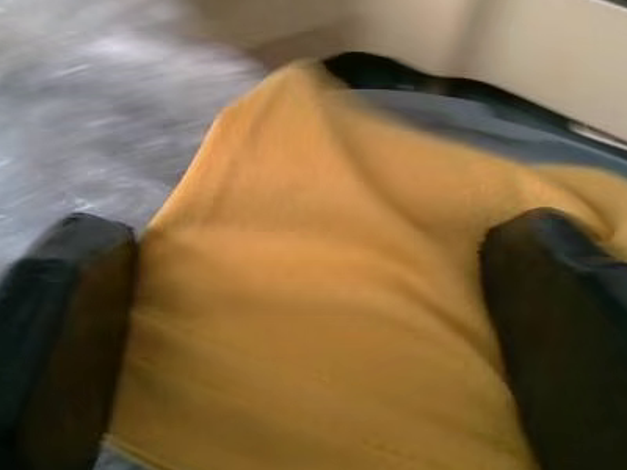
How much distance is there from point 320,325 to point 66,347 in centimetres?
3.9

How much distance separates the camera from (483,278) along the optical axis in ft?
0.34

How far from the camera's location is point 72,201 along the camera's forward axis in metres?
0.10

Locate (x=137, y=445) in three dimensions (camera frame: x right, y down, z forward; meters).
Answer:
(-0.024, 0.028, 0.085)

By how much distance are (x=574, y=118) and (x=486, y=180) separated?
0.33 meters

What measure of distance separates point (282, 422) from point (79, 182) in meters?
0.05

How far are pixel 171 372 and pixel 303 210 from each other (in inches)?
1.32

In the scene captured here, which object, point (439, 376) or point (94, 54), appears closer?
point (439, 376)

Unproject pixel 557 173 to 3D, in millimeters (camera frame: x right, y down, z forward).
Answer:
(44, -11, 117)

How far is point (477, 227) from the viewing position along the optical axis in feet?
0.36

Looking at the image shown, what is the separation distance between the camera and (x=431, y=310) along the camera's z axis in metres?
0.10

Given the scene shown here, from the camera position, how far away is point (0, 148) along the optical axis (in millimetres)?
104

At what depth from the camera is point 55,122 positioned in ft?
0.36

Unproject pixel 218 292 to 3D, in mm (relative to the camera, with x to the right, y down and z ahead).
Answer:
(-15, 9, 97)

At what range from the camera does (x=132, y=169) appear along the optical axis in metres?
0.11

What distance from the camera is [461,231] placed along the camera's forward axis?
0.11 m

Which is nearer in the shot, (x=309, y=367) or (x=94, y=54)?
(x=309, y=367)

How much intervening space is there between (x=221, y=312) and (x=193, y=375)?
11 millimetres

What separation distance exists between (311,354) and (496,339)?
1.11 inches

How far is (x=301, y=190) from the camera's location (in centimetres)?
10.7
